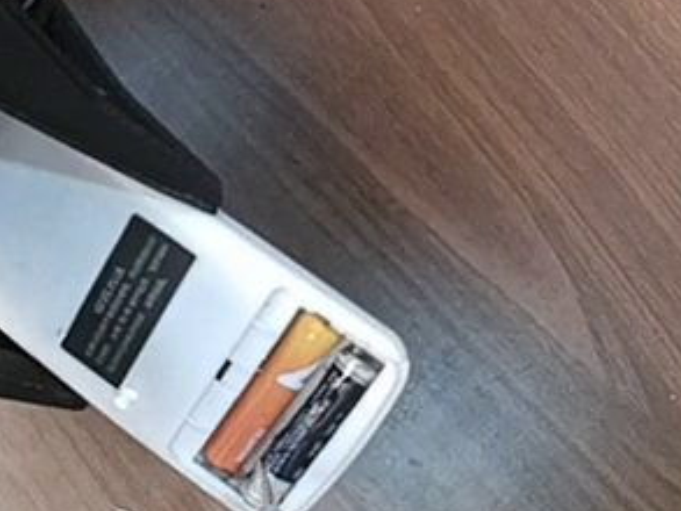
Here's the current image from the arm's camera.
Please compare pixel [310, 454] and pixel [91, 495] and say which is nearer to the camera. Pixel [310, 454]
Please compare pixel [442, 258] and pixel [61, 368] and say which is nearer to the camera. Pixel [61, 368]
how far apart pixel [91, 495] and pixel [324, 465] About 10.2cm
